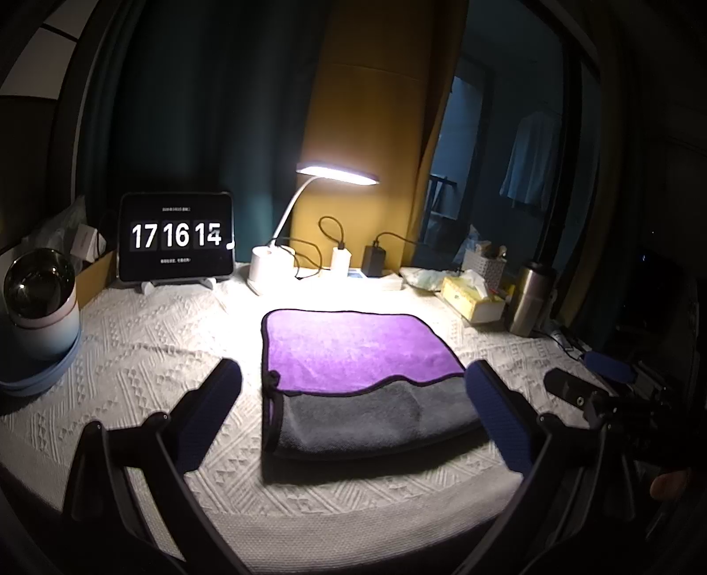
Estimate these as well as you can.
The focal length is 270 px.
folded towel (x, y) = (358, 354)
distant one of pixel (301, 219), pixel (425, 329) = Pixel (301, 219)
Distance (pixel (327, 171), pixel (243, 413)) = 335 mm
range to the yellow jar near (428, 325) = Yellow jar not visible
